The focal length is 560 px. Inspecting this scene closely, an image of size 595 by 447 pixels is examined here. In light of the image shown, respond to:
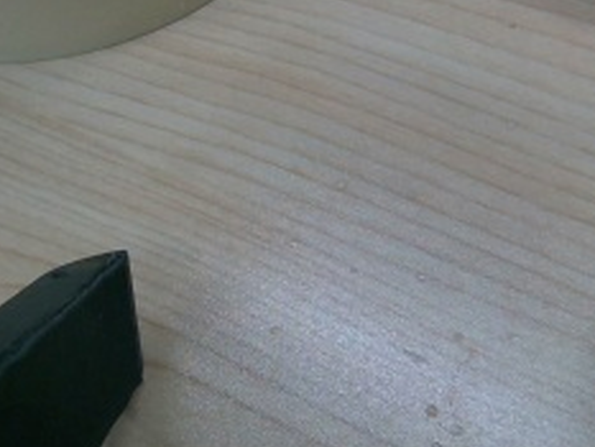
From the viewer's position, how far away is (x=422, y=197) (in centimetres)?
11.1

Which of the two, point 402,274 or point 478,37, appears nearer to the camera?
point 402,274

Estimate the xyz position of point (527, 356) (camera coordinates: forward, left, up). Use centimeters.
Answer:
(9.5, -4.1, -2.4)

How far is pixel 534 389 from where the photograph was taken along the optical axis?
0.092m

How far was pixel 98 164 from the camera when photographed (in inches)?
4.85

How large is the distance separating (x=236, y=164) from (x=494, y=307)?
6.0cm

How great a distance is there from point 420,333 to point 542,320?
0.023m

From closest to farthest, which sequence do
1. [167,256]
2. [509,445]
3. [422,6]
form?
[509,445] → [167,256] → [422,6]

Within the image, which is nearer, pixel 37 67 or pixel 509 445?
pixel 509 445

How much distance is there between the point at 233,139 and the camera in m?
0.123

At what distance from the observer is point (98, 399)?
0.251 feet

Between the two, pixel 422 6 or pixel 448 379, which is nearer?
pixel 448 379

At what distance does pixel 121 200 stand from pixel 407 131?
62 millimetres

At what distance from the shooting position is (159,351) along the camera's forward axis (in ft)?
0.339

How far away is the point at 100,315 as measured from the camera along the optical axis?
0.078 m

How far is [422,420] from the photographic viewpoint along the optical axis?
92 millimetres

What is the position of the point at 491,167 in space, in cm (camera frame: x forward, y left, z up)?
(11.3, -4.1, 1.2)

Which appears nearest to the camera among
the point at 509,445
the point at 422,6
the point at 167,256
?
the point at 509,445

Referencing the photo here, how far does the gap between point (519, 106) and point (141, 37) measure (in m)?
0.090

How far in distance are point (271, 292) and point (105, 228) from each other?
37 mm

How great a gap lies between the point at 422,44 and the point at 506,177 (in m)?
0.040

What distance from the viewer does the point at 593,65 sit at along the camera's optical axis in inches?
4.82

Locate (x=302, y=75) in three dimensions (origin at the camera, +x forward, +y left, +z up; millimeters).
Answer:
(129, -2, 34)
